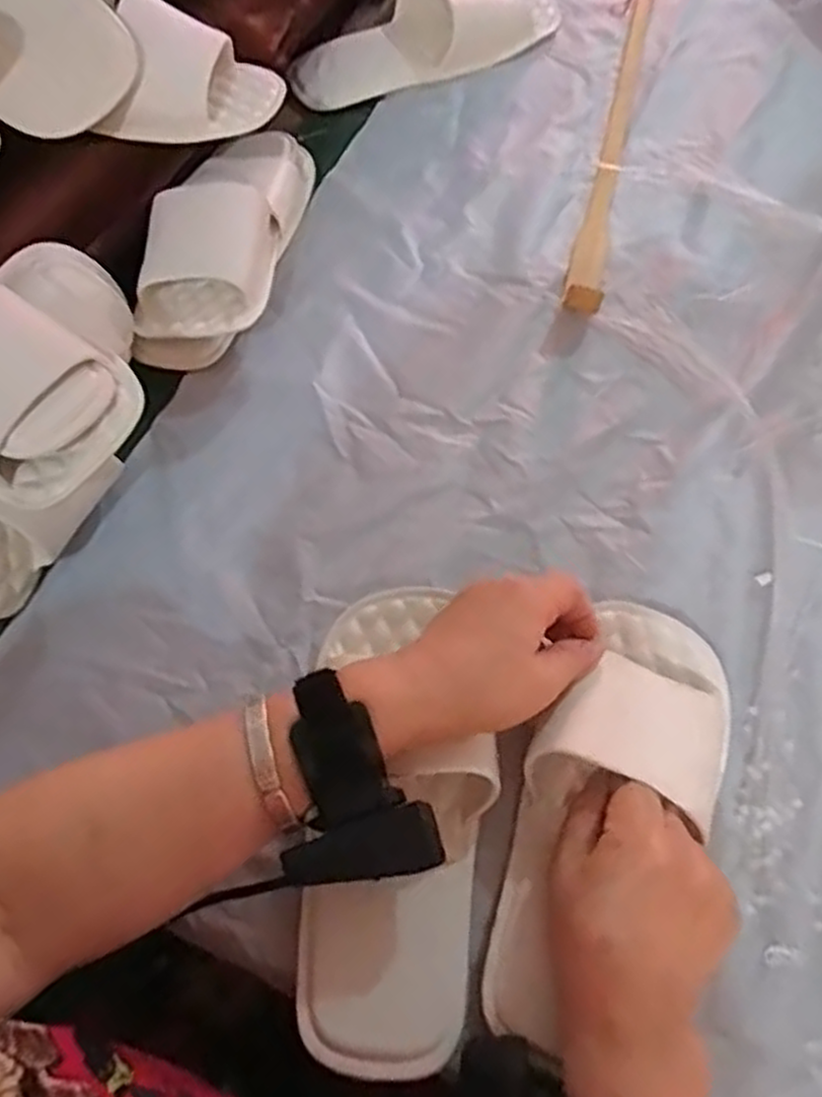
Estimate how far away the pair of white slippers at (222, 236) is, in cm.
59.5
